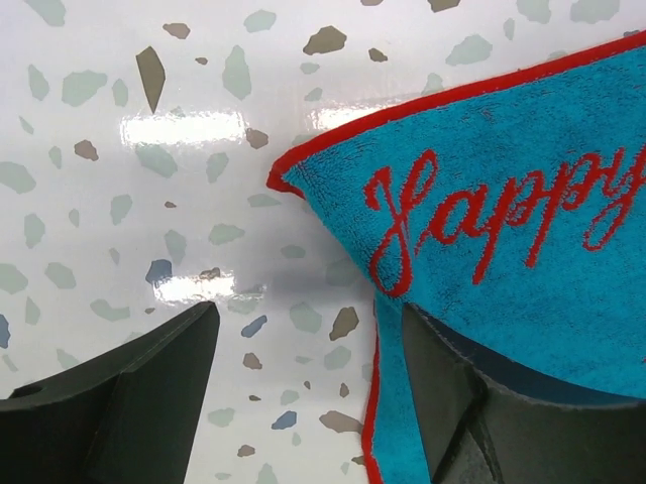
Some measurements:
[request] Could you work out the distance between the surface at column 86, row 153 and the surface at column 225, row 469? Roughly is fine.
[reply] 18 cm
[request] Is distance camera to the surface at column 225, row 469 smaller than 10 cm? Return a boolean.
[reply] False
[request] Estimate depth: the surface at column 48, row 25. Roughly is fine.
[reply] 17 cm
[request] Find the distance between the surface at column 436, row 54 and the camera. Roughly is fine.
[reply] 17 cm
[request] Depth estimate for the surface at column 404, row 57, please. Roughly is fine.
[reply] 17 cm
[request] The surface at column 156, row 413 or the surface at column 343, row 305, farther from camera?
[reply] The surface at column 343, row 305
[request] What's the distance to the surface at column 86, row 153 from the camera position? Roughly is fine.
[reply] 18 cm
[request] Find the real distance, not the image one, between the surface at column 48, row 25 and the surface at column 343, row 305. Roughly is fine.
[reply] 18 cm
